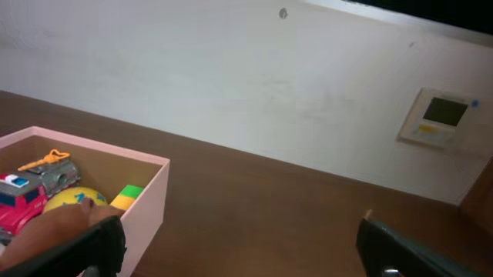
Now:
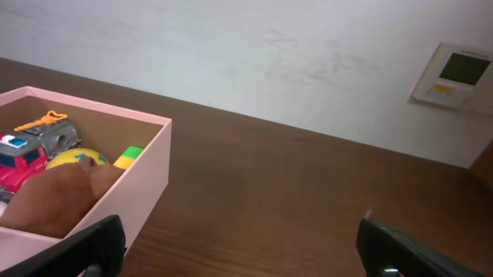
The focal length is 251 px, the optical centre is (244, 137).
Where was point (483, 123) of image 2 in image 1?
[467, 162]
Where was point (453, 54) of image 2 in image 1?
[434, 98]
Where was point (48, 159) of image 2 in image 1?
[48, 198]
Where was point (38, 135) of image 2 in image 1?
[40, 174]
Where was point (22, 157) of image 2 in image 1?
[23, 196]
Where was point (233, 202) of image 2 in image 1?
[226, 241]
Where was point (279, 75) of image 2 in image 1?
[273, 113]
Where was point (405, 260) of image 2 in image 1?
on the gripper
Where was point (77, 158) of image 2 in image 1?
[76, 198]
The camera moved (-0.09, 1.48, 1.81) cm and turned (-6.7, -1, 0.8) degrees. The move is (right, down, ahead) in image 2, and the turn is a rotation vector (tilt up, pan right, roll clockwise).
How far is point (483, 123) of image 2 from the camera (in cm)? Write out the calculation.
Same point in image 1: (467, 162)
Lens distortion: small
Corrected for the turn = (467, 162) rotated by (6.7, 1, -0.8) degrees = (474, 130)
Disparity in x = 474 − 483 = -9 px, too small to triangulate
Estimated depth ≈ 56.7 cm
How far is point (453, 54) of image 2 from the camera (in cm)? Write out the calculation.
Same point in image 1: (434, 98)
Lens distortion: small
Corrected for the turn = (434, 98) rotated by (6.7, 1, -0.8) degrees = (445, 64)
Disparity in y = 64 − 54 = 10 px
Pixels from centre = 64 − 137 = -73 px
Depth = (focal length × move down − pixels from centre × move ahead) / disparity = (251 × 1.48 − (-73) × 1.81) / 10 = (371.48 − (-132.13)) / 10 = 503.61 / 10 = 50.4 cm
